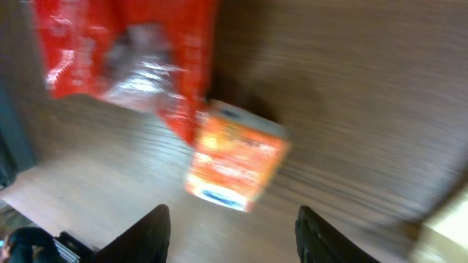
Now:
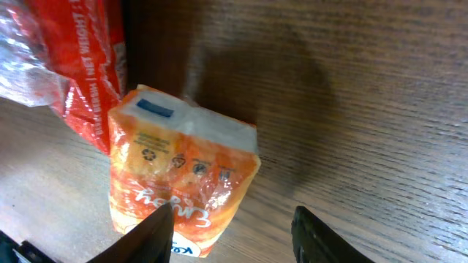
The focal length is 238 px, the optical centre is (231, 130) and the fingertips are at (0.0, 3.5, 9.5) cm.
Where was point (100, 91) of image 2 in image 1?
[198, 104]
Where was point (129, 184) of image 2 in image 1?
[212, 157]
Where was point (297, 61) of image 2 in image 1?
[308, 90]
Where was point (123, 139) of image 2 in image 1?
[214, 130]
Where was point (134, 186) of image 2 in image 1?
[215, 158]
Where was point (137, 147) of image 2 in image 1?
[223, 134]
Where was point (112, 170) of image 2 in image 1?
[201, 149]
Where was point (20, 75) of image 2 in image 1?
[149, 94]
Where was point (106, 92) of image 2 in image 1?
[200, 104]
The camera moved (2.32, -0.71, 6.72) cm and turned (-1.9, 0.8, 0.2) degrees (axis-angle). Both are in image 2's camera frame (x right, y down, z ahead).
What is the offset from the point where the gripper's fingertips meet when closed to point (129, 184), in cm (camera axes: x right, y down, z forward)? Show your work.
Same point in image 1: (212, 157)
Lens distortion: small
Corrected for the turn = (212, 157) rotated by (1.9, -0.8, -0.2) degrees = (209, 149)
Disparity in x = 209 - 129 = 80 px
Pixels from centre = 209 - 231 = -22 px
Depth = (focal length * move right - pixels from centre * move ahead) / disparity = (238 * 2.32 - (-22) * 6.72) / 80 = (552.16 - (-147.84)) / 80 = 700 / 80 = 8.8 cm
Right of the camera = (x - centre x) * depth / focal length = (129 - 231) * 8.8 / 238 = -3.8 cm
Down from the camera = (y - centre y) * depth / focal length = (184 - 130) * 8.8 / 238 = 2.0 cm
From the fingertips = (right, down, depth) - fingertips = (-3.8, 2.0, 8.8) - (0.0, 3.5, 9.5) = (-3.8, -1.5, -0.7) cm
Between the fingers? maybe
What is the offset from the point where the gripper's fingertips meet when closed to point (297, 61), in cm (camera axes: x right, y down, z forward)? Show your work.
Same point in image 1: (308, 90)
Lens distortion: small
Corrected for the turn = (308, 90) rotated by (1.9, -0.8, -0.2) degrees = (305, 82)
Disparity in y = 82 - 61 = 21 px
Pixels from centre = 82 - 130 = -48 px
Depth = (focal length * move down - pixels from centre * move ahead) / disparity = (238 * (-0.71) - (-48) * 6.72) / 21 = (-168.98 - (-322.56)) / 21 = 153.58 / 21 = 7.3 cm
Right of the camera = (x - centre x) * depth / focal length = (297 - 231) * 7.3 / 238 = 2.0 cm
Down from the camera = (y - centre y) * depth / focal length = (61 - 130) * 7.3 / 238 = -2.1 cm
From the fingertips = (right, down, depth) - fingertips = (2.0, -2.1, 7.3) - (0.0, 3.5, 9.5) = (2.0, -5.6, -2.2) cm
Between the fingers? no
